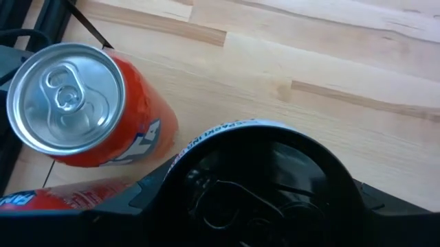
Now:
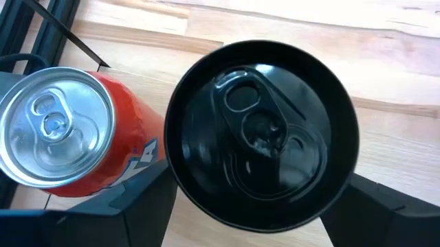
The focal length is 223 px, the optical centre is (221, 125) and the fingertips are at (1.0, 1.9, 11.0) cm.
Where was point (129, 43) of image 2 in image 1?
[133, 26]
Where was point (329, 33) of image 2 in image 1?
[330, 30]
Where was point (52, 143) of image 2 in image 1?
[65, 114]
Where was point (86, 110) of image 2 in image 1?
[98, 86]
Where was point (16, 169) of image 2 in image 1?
[29, 135]
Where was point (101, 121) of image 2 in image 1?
[112, 97]
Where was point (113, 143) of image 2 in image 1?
[122, 118]
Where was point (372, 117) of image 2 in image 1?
[364, 114]
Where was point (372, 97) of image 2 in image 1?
[364, 95]
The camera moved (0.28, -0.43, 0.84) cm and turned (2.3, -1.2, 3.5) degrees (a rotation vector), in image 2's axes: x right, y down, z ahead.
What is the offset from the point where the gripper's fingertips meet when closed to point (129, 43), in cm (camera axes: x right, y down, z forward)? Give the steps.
Same point in image 1: (133, 26)
Lens distortion: small
With the camera's turn undone = (133, 26) rotated by (-2.3, 1.2, -3.5) degrees = (134, 43)
Disparity in x = 134 - 129 = 5 px, too small to triangulate
Depth ~ 28.7 cm
Right of the camera ~ -12.0 cm
Down from the camera ~ -10.6 cm
Offset = (right, down, depth) - fingertips = (-12.0, -10.6, 28.7) - (1.0, 1.9, 11.0) = (-13.0, -12.5, 17.7) cm
Between the fingers? no
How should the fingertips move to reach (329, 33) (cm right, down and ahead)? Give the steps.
Same point in image 1: (330, 30)
Lens distortion: small
With the camera's turn undone = (330, 30) rotated by (-2.3, 1.2, -3.5) degrees = (328, 33)
Disparity in x = 328 - 329 = -1 px, too small to triangulate
Depth ~ 28.7 cm
Right of the camera = (x - centre x) * depth / focal length = (329 - 221) * 28.7 / 223 = 13.9 cm
Down from the camera = (y - centre y) * depth / focal length = (33 - 125) * 28.7 / 223 = -11.8 cm
Offset = (right, down, depth) - fingertips = (13.9, -11.8, 28.7) - (1.0, 1.9, 11.0) = (12.9, -13.7, 17.7) cm
Between the fingers? no
